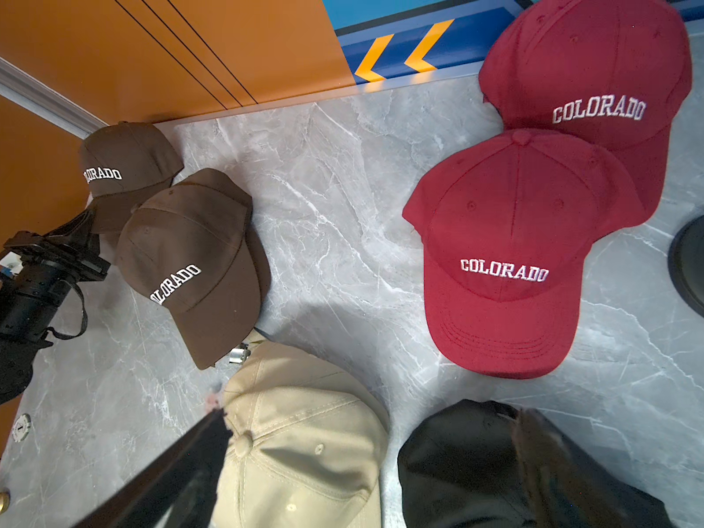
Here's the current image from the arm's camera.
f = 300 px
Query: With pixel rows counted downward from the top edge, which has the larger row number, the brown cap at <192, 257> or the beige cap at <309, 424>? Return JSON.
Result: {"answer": "the beige cap"}
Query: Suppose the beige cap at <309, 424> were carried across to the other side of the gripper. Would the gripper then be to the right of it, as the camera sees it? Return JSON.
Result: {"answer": "no"}
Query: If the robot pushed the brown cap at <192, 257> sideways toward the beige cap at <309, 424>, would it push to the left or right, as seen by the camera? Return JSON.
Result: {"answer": "right"}
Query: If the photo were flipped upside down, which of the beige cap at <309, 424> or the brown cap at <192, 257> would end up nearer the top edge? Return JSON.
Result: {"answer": "the beige cap"}
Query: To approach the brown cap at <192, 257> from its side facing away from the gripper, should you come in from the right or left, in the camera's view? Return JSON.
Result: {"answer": "left"}
